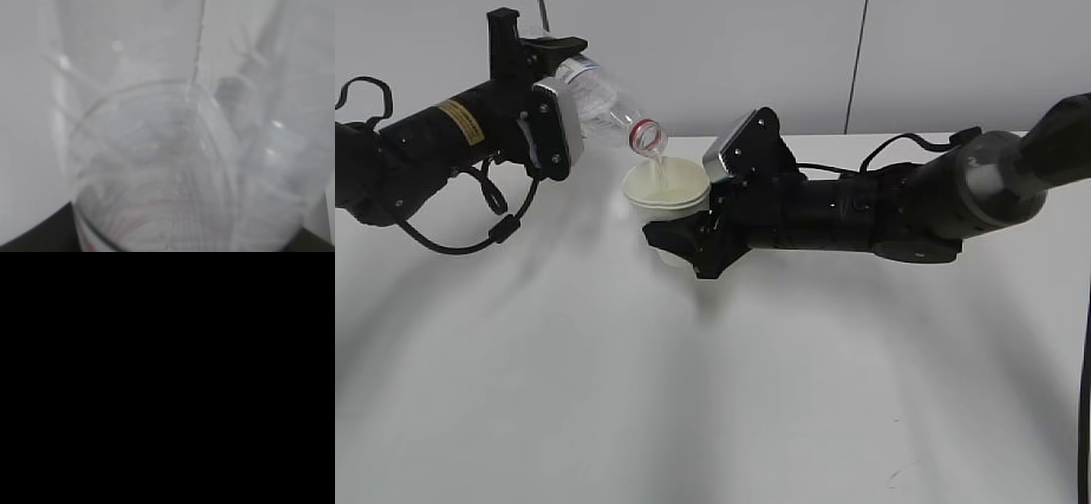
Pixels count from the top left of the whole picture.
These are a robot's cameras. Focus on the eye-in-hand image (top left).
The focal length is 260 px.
In this image, the depth of the surface at (x=280, y=84) is roughly 31.3 centimetres.
In this image, the depth of the surface at (x=6, y=199) is roughly 25.7 centimetres.
In this image, the depth of the surface at (x=280, y=88) is roughly 31.2 centimetres.
In this image, the depth of the surface at (x=0, y=205) is roughly 25.5 centimetres.
